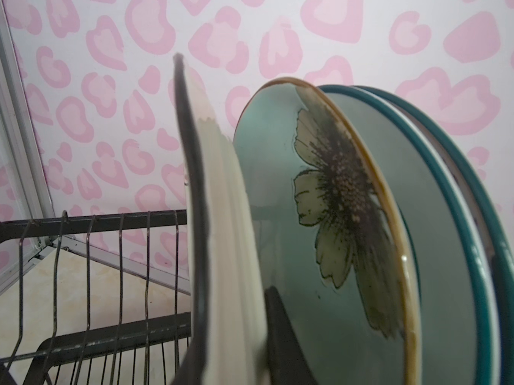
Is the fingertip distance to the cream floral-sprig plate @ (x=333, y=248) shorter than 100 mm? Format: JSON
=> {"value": true}
